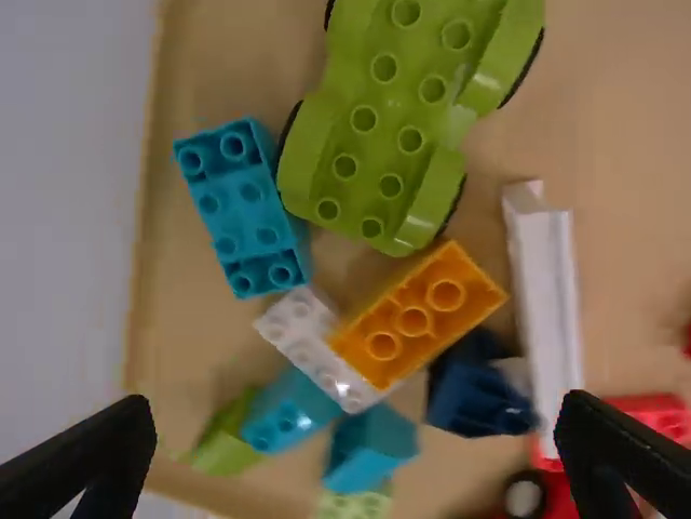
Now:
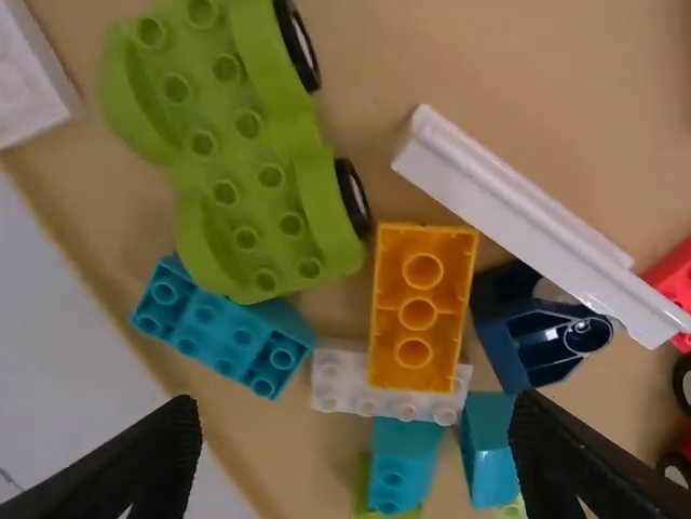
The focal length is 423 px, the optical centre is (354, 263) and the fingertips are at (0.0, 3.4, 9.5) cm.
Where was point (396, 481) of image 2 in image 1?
[286, 429]
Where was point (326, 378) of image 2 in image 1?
[292, 314]
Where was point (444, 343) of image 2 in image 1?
[408, 354]
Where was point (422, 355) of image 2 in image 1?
[385, 351]
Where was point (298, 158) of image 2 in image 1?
[443, 144]
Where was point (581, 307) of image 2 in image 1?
[524, 399]
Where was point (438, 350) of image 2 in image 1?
[399, 356]
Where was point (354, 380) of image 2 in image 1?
[309, 329]
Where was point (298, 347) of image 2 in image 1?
[298, 275]
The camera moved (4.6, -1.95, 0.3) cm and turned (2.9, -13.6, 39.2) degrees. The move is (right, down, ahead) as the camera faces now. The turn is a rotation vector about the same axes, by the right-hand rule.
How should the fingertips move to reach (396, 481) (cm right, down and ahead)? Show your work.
In image 1: (286, 429)
Lens distortion: small
Corrected for the turn = (286, 429) rotated by (-2.9, 13.6, -39.2) degrees = (512, 429)
Shift in x = 512 - 396 = 116 px
Pixels from centre = 512 - 354 = 158 px
Depth = (focal length · move right - pixels from centre · move ahead) / shift = (423 · 4.6 - 158 · 0.3) / 116 = (1945.8 - 47.4) / 116 = 1898.4 / 116 = 16.4 cm
Right of the camera = (x - centre x) · depth / focal length = (396 - 354) · 16.4 / 423 = 1.6 cm
Down from the camera = (y - centre y) · depth / focal length = (481 - 263) · 16.4 / 423 = 8.5 cm
Offset = (right, down, depth) - fingertips = (1.6, 8.5, 16.4) - (0.0, 3.4, 9.5) = (1.6, 5.1, 6.9) cm
Between the fingers? no
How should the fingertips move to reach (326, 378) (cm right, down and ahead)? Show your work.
In image 1: (292, 314)
Lens distortion: small
Corrected for the turn = (292, 314) rotated by (-2.9, 13.6, -39.2) degrees = (439, 329)
Shift in x = 439 - 326 = 113 px
Pixels from centre = 439 - 354 = 85 px
Depth = (focal length · move right - pixels from centre · move ahead) / shift = (423 · 4.6 - 85 · 0.3) / 113 = (1945.8 - 25.5) / 113 = 1920.3 / 113 = 17.0 cm
Right of the camera = (x - centre x) · depth / focal length = (326 - 354) · 17.0 / 423 = -1.1 cm
Down from the camera = (y - centre y) · depth / focal length = (378 - 263) · 17.0 / 423 = 4.6 cm
Offset = (right, down, depth) - fingertips = (-1.1, 4.6, 17.0) - (0.0, 3.4, 9.5) = (-1.1, 1.2, 7.5) cm
Between the fingers? no
